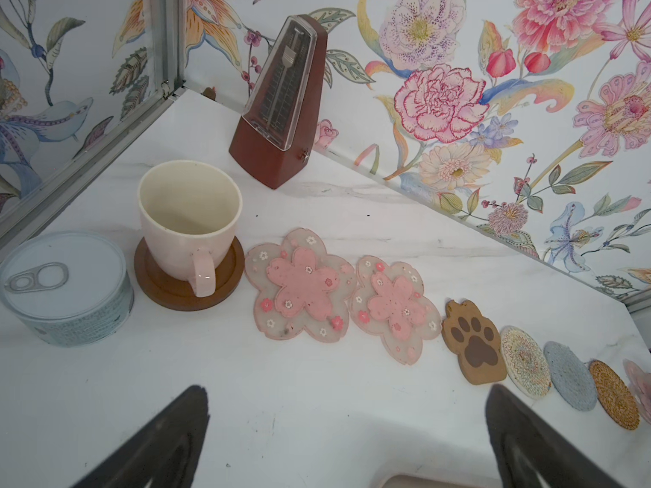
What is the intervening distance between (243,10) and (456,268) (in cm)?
53.2

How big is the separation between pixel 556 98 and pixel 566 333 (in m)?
0.41

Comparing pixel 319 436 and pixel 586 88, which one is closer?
pixel 319 436

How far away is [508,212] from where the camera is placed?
0.62 m

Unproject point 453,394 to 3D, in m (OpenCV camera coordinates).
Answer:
(0.173, 0.189, 0.377)

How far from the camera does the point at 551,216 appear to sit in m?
0.61

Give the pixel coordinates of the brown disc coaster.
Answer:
(163, 287)

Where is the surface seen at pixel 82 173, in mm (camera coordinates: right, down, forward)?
(-321, -88, 408)

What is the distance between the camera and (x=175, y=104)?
1.530ft

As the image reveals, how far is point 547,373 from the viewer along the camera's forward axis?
45.5 cm

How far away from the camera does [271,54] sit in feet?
1.16

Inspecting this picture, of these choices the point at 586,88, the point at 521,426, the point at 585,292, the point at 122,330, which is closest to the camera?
the point at 521,426

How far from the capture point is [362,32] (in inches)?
17.17

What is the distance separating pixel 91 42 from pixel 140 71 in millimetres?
112

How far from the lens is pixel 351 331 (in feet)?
1.22

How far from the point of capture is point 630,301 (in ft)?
2.35

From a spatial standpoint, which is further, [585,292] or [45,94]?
[585,292]

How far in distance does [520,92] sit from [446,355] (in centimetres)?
41.8

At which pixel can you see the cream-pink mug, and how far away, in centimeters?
(189, 220), 31.5 centimeters
